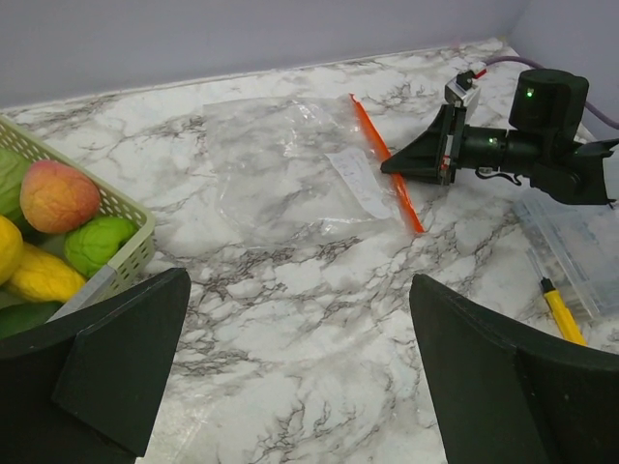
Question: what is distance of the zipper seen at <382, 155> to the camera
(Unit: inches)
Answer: 22.8in.

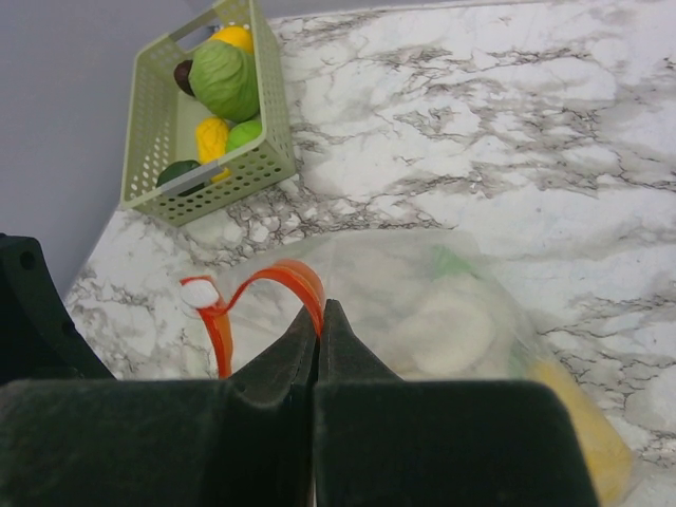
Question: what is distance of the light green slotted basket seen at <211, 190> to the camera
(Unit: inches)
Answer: 19.7in.

